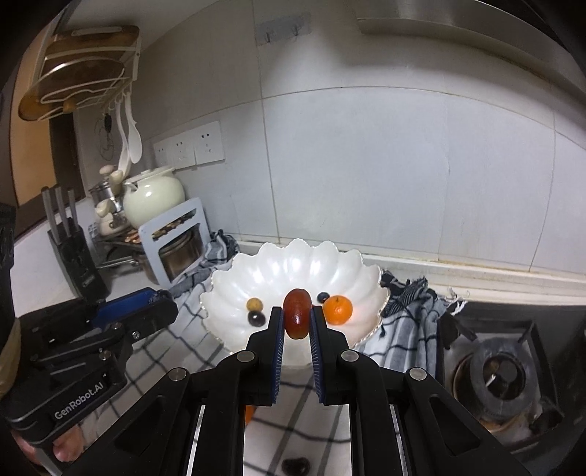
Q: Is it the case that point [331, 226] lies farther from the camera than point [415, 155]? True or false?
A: True
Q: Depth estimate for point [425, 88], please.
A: 24.5 cm
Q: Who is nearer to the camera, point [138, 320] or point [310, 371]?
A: Point [138, 320]
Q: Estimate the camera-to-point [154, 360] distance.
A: 28.5 cm
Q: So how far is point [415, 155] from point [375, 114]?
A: 9.4 cm
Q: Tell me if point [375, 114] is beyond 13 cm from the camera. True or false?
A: True
